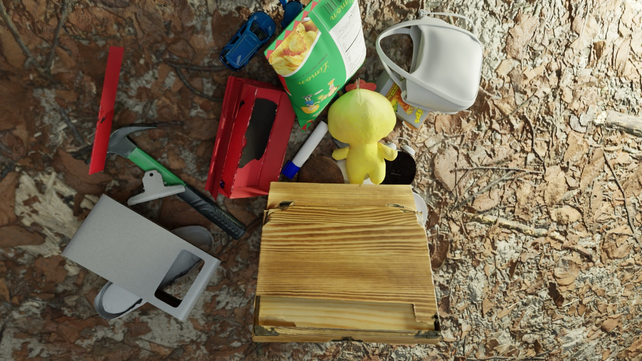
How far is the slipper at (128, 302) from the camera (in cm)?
90.2
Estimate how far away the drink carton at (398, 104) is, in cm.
95.5
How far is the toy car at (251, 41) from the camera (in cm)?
83.3
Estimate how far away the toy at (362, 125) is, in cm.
90.1
